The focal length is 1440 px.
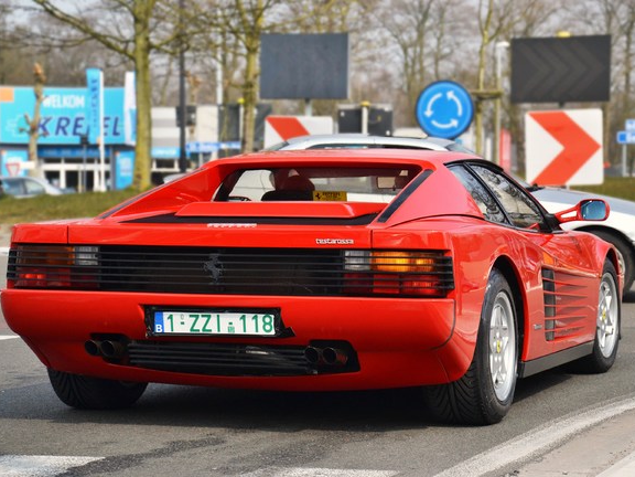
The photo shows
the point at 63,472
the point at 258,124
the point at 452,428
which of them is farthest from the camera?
the point at 258,124

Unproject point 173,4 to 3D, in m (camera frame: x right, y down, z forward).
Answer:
(-3.13, -5.07, 31.31)

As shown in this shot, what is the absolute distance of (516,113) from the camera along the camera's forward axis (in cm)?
7042

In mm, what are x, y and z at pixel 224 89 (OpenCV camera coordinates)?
(-3686, -5868, 56908)

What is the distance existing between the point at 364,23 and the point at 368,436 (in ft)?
137

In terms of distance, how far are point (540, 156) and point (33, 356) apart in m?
10.1

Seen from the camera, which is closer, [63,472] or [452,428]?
[63,472]

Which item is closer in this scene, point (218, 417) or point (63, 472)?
point (63, 472)

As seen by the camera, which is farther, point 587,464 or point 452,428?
point 452,428

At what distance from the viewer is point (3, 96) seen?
7019 cm

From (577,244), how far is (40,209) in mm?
19319

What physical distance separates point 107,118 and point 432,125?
52179mm

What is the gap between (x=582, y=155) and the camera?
59.4 feet

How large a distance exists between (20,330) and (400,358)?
1.74 metres

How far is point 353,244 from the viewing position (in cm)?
589

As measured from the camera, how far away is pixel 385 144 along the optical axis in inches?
479

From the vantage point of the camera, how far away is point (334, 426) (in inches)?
254

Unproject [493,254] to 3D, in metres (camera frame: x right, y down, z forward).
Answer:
(0.78, 0.07, 6.39)

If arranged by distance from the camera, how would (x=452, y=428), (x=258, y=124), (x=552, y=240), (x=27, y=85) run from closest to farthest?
(x=452, y=428)
(x=552, y=240)
(x=258, y=124)
(x=27, y=85)

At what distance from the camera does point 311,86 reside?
20.7 meters

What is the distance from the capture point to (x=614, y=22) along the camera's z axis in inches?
2569

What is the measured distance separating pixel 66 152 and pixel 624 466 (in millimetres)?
69378

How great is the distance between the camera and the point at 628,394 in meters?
7.47
